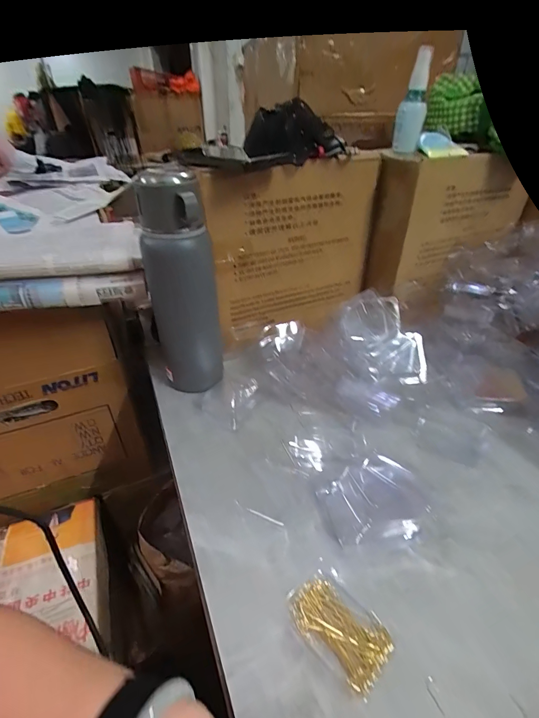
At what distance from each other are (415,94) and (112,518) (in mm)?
923

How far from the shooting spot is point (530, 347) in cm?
54.7

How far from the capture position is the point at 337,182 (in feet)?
1.689

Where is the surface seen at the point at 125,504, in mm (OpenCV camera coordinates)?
(-309, 312, 745)

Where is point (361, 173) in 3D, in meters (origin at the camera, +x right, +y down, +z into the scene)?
(0.137, -0.276, 0.518)

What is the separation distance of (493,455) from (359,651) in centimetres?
26.7

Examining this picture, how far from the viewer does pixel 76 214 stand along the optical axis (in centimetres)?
80.3

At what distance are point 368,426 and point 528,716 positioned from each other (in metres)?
0.261

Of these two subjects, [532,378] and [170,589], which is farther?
[170,589]

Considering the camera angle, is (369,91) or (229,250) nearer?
(229,250)

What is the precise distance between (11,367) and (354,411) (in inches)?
19.79

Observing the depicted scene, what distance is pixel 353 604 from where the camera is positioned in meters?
0.280

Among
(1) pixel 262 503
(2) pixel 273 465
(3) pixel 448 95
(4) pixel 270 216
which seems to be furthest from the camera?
(3) pixel 448 95

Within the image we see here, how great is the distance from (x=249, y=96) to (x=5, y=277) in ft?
3.143

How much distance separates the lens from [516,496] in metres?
0.364

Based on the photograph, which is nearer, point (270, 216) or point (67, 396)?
point (270, 216)

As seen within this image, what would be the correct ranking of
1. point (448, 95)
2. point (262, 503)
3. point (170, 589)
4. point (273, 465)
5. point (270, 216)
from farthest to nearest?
point (170, 589)
point (448, 95)
point (270, 216)
point (273, 465)
point (262, 503)

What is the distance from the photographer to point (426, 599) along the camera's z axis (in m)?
0.287

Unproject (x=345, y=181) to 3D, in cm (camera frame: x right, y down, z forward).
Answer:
(11.3, -26.4, 51.8)

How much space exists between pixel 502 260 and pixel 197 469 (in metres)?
0.568

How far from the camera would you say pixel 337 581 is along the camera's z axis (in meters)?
0.293

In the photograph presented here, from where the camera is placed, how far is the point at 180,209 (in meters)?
0.370

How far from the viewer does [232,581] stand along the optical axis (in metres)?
0.300
